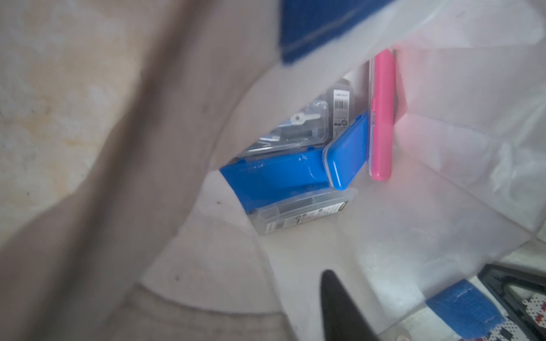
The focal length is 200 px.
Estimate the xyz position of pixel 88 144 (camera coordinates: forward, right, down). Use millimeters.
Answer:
(219, -194, -26)

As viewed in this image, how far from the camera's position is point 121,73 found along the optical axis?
214 mm

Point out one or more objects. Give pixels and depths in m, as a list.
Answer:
- bag (459, 145): 0.192 m
- pink case (382, 113): 0.242 m

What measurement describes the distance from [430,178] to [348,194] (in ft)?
0.297

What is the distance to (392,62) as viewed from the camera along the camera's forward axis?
0.241 meters

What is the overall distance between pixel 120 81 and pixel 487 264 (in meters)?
0.378

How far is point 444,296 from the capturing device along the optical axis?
17.6cm

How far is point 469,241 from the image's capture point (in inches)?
7.05

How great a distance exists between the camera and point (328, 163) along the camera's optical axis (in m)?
0.222

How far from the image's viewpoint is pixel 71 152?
0.216m

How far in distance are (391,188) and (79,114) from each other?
0.354 meters

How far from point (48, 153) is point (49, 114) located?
3.6 cm

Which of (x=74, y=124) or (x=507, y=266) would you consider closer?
(x=507, y=266)

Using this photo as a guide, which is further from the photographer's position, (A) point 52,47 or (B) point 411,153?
(B) point 411,153

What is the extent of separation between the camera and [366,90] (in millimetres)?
261

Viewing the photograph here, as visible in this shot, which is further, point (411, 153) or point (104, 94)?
point (411, 153)

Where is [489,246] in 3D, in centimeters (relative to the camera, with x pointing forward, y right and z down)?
(16.8, 18.5, 6.1)

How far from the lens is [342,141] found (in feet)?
0.740
